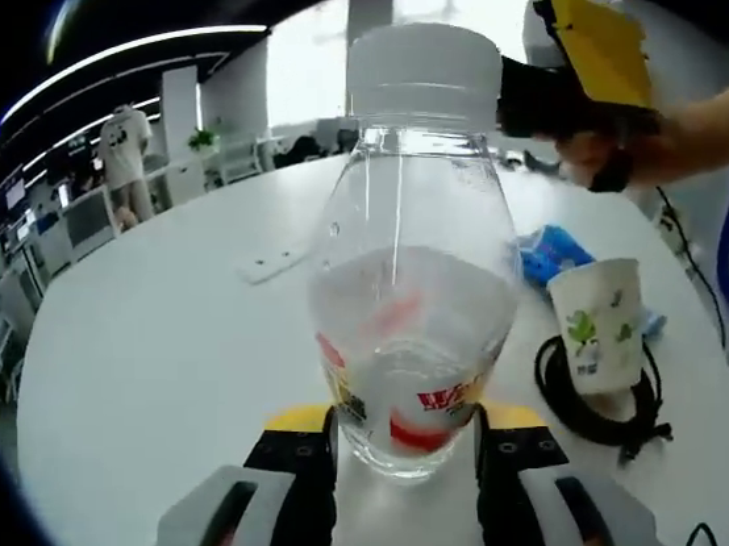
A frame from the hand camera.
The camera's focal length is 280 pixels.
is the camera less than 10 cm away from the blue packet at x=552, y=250 nope
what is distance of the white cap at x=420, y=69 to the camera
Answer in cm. approx. 5.2 cm
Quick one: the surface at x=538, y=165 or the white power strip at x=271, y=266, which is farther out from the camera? the surface at x=538, y=165
